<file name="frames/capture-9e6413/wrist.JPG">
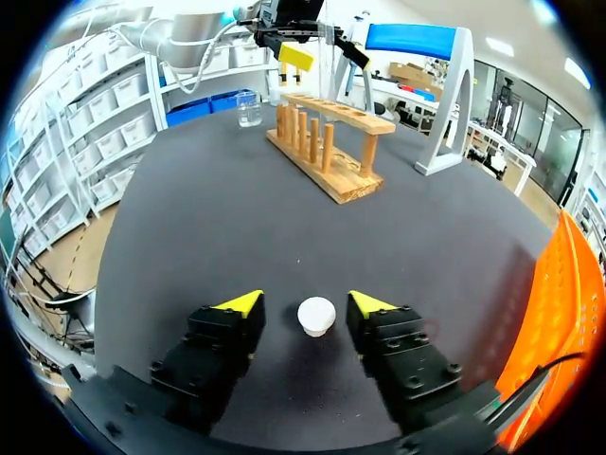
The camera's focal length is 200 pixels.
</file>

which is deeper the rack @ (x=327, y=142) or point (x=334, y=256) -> the rack @ (x=327, y=142)
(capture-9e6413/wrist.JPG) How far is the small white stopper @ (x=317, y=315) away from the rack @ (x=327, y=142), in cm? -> around 17.4 centimetres
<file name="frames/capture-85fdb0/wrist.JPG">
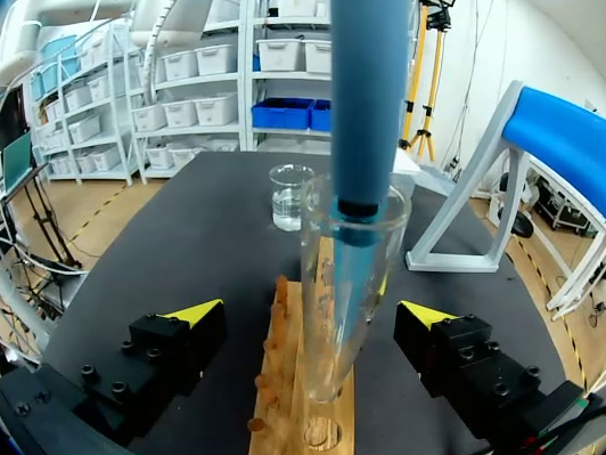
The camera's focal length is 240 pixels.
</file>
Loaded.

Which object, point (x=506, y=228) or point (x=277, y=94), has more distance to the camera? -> point (x=277, y=94)
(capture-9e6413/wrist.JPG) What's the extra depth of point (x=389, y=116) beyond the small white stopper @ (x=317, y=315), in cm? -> around 234.1 centimetres
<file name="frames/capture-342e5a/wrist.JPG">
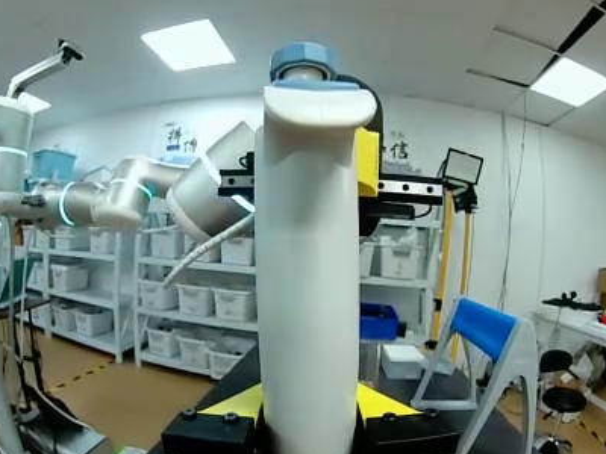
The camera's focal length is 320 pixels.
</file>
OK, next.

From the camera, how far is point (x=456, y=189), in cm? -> around 198.9 centimetres
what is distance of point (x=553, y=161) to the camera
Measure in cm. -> around 250.6 centimetres
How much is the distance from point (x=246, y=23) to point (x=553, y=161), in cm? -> around 308.6 centimetres
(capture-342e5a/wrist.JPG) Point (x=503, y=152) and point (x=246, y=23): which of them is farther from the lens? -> point (x=503, y=152)
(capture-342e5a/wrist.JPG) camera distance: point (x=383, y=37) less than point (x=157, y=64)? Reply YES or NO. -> YES
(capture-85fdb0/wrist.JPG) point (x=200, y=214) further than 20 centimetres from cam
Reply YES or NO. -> YES
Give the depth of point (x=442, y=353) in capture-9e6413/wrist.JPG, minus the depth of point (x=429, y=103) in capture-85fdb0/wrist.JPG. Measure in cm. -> -140.9 centimetres
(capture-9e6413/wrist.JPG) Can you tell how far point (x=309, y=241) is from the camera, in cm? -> around 17.8 centimetres
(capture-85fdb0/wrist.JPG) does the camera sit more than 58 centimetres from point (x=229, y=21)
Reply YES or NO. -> YES
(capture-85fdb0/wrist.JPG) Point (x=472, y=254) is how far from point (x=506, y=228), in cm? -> around 9.3 centimetres
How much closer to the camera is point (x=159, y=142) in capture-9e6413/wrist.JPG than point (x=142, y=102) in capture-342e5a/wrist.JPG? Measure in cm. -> 265.3 centimetres
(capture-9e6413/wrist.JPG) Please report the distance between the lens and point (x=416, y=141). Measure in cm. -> around 38.2 centimetres
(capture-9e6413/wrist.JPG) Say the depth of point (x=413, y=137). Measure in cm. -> around 39.9 centimetres
